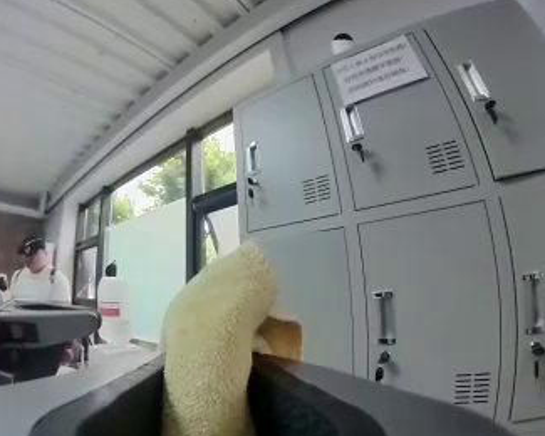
The locker door at column 403, row 138 has a depth from the camera of 2 ft.
The paper notice at column 378, row 67 lies at roughly 2 ft from the camera.
The z-distance from the camera to the point at column 124, row 195 is 9 ft.
The z-distance from the camera to the point at column 116, row 118 is 7 ft.
The point at column 71, row 279 lies at roughly 10 ft from the camera.
Along the camera's viewing axis, the point at column 145, row 225 is 8 ft out.
